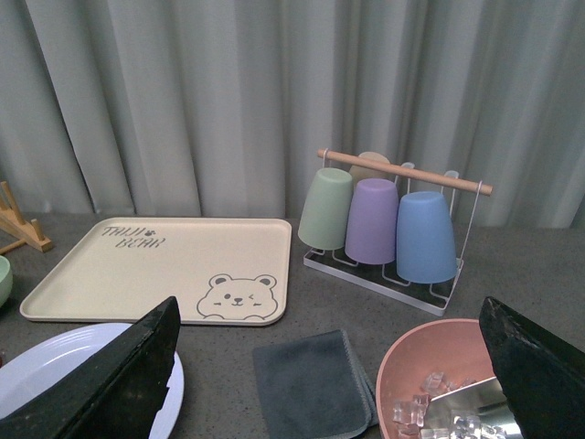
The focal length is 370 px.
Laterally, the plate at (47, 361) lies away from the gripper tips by twenty-nine centimetres to the left.
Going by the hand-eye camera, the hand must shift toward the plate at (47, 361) down.
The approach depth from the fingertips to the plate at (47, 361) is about twenty centimetres.
